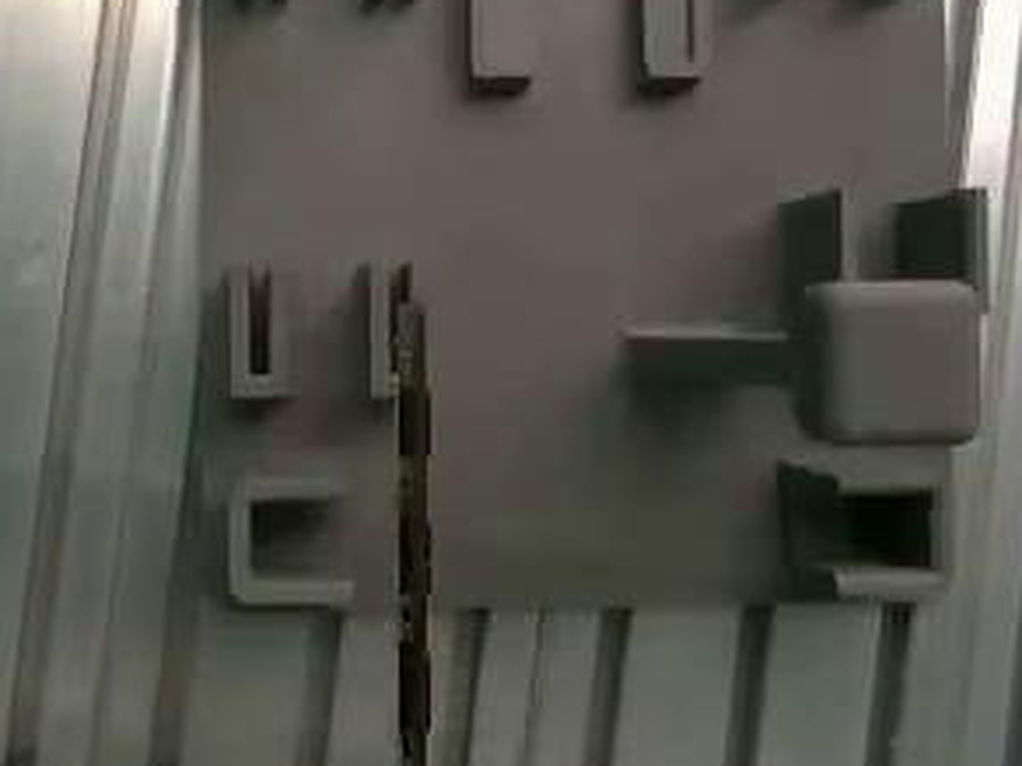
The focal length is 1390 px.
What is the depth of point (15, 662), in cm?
37.9
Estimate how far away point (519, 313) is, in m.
0.379
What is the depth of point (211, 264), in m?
0.377
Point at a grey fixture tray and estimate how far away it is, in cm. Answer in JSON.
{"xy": [603, 78], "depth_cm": 38.0}
